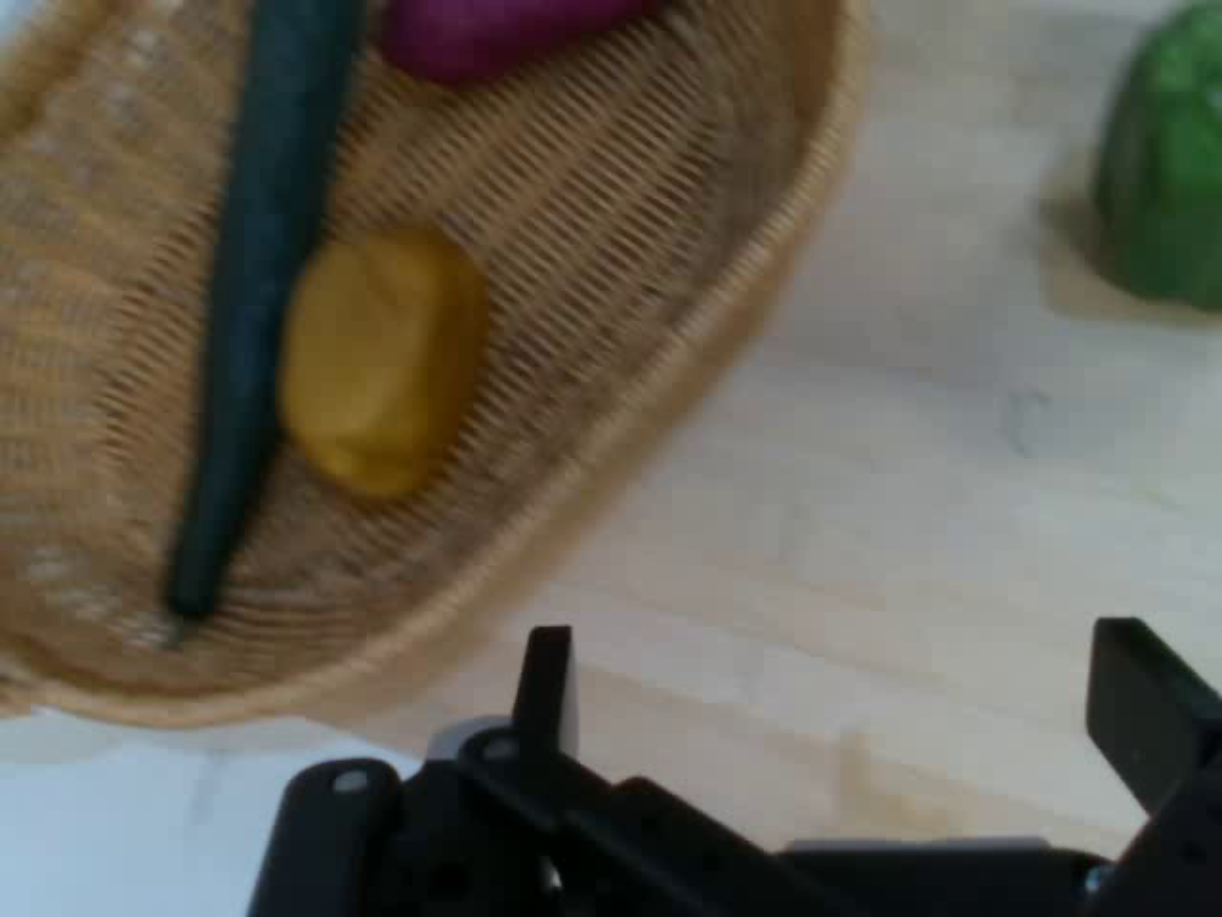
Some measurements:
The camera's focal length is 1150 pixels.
<question>Suppose someone mistakenly exchanged the positions of the green bell pepper near <1159, 163> and the yellow-brown potato. Would the green bell pepper near <1159, 163> end up on the right or left of the yellow-brown potato from this camera's view?</question>
<answer>left</answer>
<question>Which way would a fan aimed from the green bell pepper near <1159, 163> at the long dark green cucumber push the air, right or left as seen by the camera?</question>
<answer>left</answer>
<question>Which way, right or left, is the wrong direction to pan the camera to centre the long dark green cucumber?</question>
<answer>right</answer>
